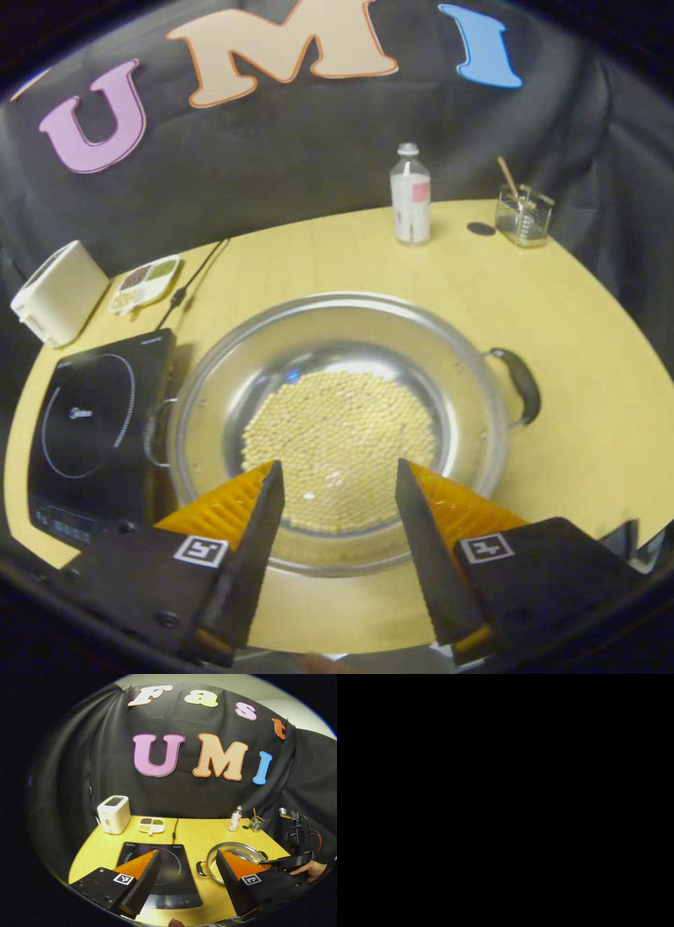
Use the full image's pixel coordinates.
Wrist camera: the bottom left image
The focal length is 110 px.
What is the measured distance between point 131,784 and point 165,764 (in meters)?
0.253

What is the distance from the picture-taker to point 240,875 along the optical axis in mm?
65

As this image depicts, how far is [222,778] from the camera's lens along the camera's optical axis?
25.04 inches

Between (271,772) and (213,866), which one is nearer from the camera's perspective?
(213,866)

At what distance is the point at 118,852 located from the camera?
1.405ft

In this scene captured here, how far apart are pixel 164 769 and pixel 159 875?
1.963ft

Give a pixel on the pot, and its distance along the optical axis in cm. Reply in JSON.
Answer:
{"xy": [242, 848], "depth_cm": 39.1}

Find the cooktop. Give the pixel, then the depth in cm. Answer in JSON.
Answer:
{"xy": [175, 882], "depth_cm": 27.7}

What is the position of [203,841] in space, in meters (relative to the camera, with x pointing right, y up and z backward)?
(0.181, -0.252, -0.547)

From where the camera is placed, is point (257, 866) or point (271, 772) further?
point (271, 772)

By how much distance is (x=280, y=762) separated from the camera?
492mm

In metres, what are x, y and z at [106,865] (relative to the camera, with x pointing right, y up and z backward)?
(-0.270, -0.290, -0.336)

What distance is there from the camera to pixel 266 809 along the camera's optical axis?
68.7cm

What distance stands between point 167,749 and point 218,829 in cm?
64.3

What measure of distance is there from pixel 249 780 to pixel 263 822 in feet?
1.173

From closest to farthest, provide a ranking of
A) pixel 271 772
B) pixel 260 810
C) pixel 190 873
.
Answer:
pixel 190 873 < pixel 271 772 < pixel 260 810

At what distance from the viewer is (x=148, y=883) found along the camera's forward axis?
0.084 metres

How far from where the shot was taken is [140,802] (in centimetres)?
74.1

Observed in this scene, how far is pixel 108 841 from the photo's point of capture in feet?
1.589
